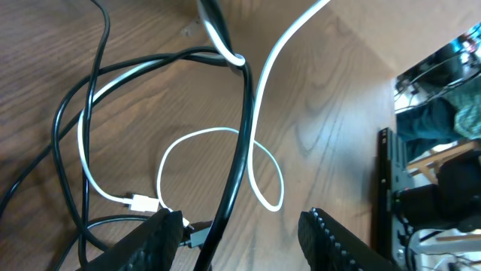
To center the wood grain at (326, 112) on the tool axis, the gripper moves 16.5 centimeters right and 9.8 centimeters down.
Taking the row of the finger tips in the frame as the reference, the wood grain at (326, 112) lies above it.
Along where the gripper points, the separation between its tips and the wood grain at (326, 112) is 38.1 centimeters.
